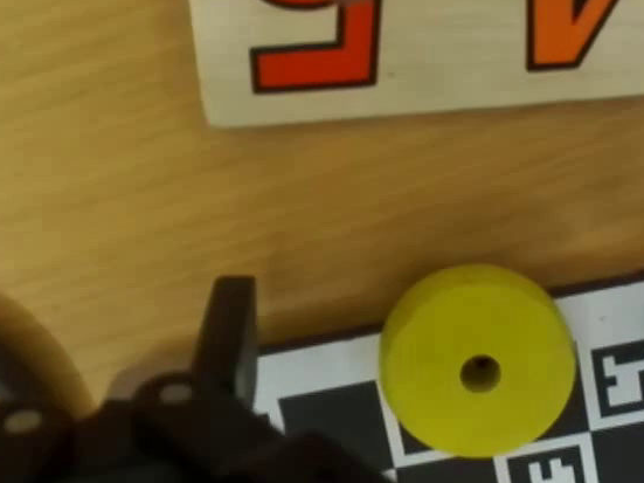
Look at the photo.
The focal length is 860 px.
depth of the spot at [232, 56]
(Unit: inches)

It's about 5.8 inches away.

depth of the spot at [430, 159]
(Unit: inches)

It's about 6.3 inches away.

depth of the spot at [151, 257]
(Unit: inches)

It's about 6.6 inches away.

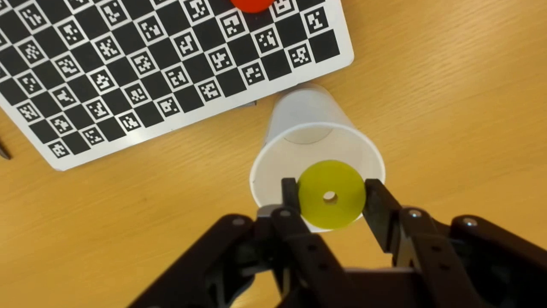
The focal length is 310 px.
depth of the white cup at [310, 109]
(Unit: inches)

It's about 8.0 inches away.

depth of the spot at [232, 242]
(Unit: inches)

It's about 4.2 inches away.

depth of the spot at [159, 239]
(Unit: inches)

It's about 15.1 inches away.

